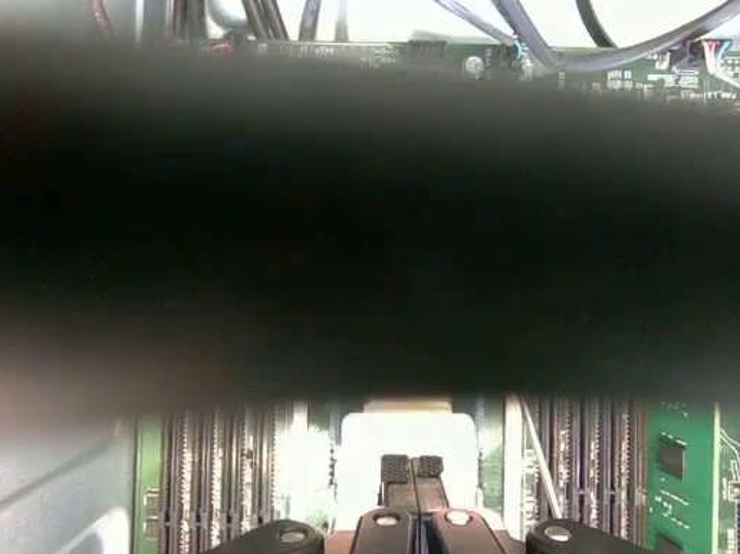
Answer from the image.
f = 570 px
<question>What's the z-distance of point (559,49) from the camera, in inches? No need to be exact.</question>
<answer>8in</answer>
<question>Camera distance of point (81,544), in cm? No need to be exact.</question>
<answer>17cm</answer>
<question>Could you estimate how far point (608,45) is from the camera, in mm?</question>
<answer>197mm</answer>
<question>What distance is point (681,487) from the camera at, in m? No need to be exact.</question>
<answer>0.17m</answer>
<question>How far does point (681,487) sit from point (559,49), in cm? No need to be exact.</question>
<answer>14cm</answer>
